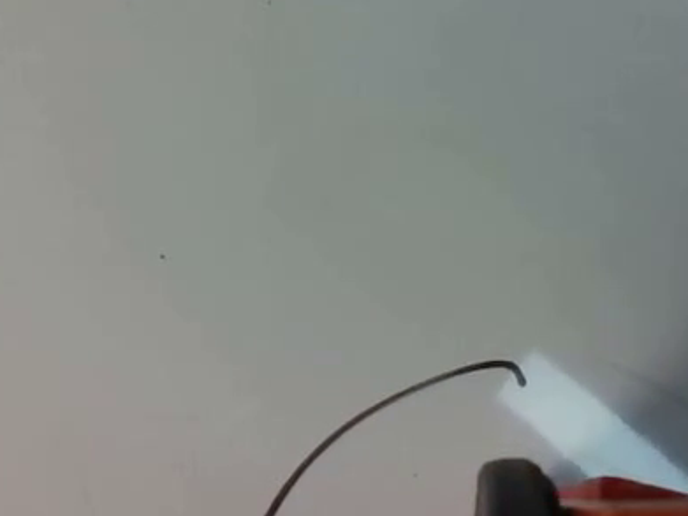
does the spot at pixel 220,265 sit further than 10 cm away from the lens
(1) No
(2) Yes
(2)
The spot at pixel 248,18 — depth?
(1) 33.9 cm
(2) 23.2 cm
(3) 49.6 cm
(4) 15.8 cm
(2)
How far is the spot at pixel 287,206 away from the spot at pixel 176,441?
(1) 5.1 cm
(2) 10.4 cm
(1)
The spot at pixel 669,192 is how far from the spot at pixel 220,265?
(1) 9.3 cm
(2) 6.0 cm
(1)
I'd like the distance from the camera to the spot at pixel 611,393.
(1) 3.8 cm
(2) 6.7 cm
(3) 11.8 cm
(4) 20.9 cm
(4)
How much distance separates the camera from the spot at pixel 669,192?
(1) 22.2 cm
(2) 10.5 cm
(3) 47.0 cm
(4) 5.0 cm
(1)
